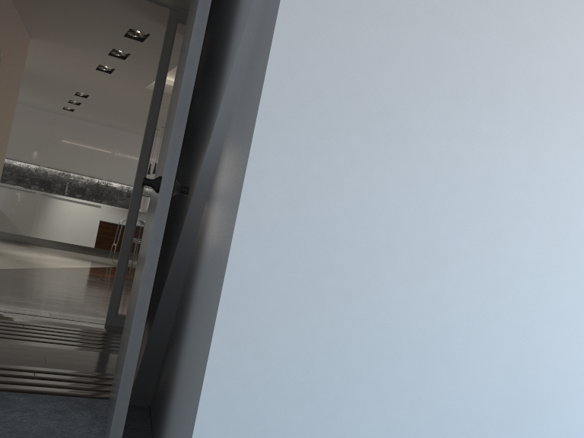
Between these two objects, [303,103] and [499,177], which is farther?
[499,177]

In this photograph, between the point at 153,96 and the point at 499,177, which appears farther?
the point at 153,96

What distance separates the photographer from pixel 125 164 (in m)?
13.5

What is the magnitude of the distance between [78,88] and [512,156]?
29.0 ft

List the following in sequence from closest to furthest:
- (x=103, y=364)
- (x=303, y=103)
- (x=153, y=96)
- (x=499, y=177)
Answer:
(x=303, y=103), (x=499, y=177), (x=103, y=364), (x=153, y=96)

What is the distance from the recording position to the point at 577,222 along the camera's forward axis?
1940 millimetres

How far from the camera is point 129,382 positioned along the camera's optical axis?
7.21ft

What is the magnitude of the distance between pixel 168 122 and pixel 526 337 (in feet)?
5.42

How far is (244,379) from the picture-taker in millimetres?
1690

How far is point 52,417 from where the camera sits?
8.80ft

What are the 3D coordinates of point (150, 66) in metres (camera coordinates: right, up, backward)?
(-1.54, 1.66, -7.45)

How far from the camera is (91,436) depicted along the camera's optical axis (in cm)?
255

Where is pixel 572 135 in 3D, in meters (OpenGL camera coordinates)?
(0.83, 0.25, -1.93)

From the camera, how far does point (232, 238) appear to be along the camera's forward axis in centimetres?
168

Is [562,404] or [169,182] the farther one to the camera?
[169,182]

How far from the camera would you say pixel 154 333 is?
284cm

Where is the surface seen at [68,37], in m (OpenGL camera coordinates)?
(-2.24, 1.82, -6.94)

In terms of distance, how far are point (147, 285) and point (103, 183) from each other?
1196 cm

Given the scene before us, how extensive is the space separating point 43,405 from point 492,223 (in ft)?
6.60

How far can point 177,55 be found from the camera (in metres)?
5.34

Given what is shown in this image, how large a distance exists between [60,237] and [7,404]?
10.5 meters

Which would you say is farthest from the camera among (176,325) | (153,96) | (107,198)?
(107,198)

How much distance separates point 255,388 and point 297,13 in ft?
3.16
